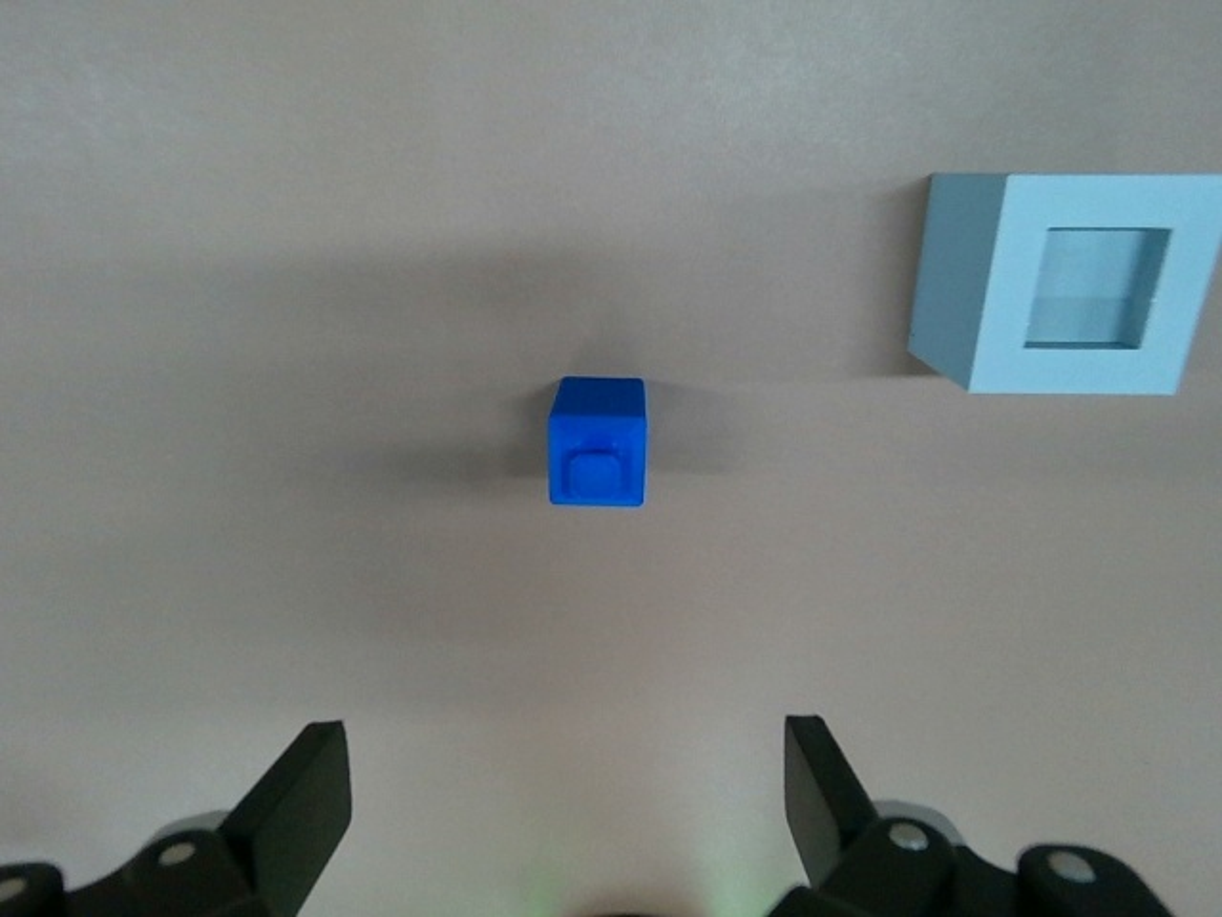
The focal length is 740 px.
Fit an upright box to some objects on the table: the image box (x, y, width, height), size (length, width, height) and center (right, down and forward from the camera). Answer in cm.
blue cube: [548, 376, 99, 130], [4.8, 4.5, 7.7], [-0.5, -1.2, 37.3] cm

